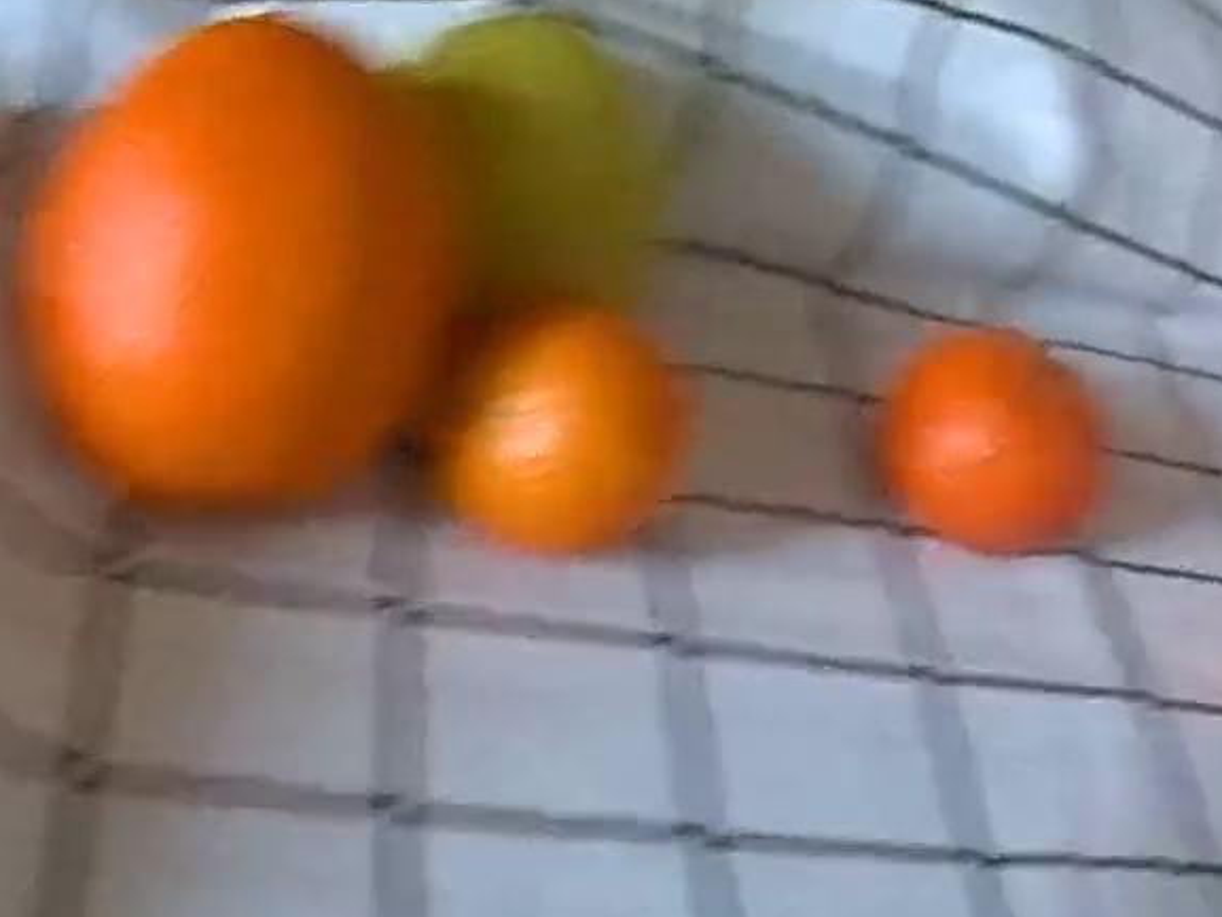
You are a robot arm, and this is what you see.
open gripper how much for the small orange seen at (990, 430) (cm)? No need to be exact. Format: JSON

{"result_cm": 4}

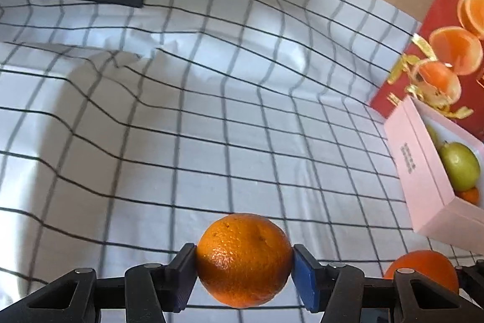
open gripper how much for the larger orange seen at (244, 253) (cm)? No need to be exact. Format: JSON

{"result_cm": 4}

